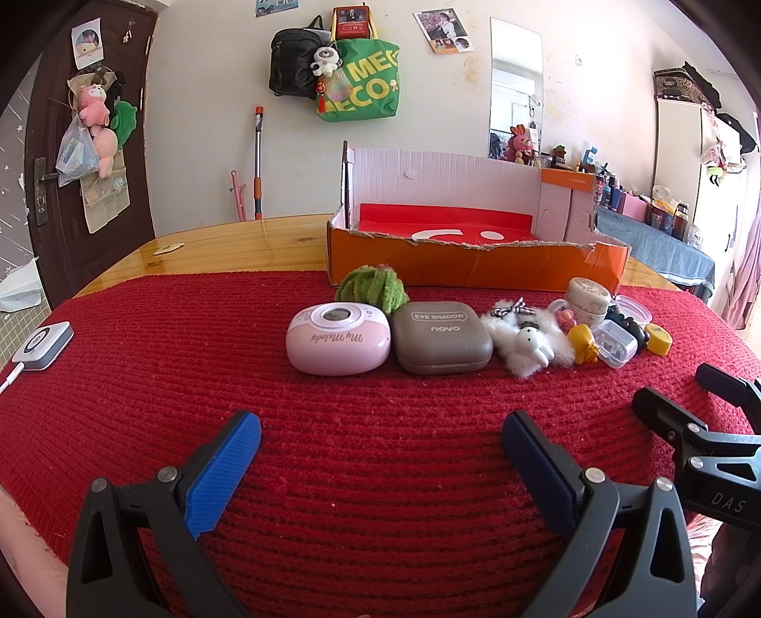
Width of the pink case at pixel (x=339, y=344) greater than 63 mm?
Answer: No
How far is the pink case at pixel (x=339, y=344) from me, looking through this camera? A rough figure will do. Tell me briefly.
Answer: Around 125 mm.
Hey, which is nearer the camera, the green plush at pixel (x=379, y=288) or the box at pixel (x=556, y=198)? Tell me briefly.
Answer: Going with the green plush.
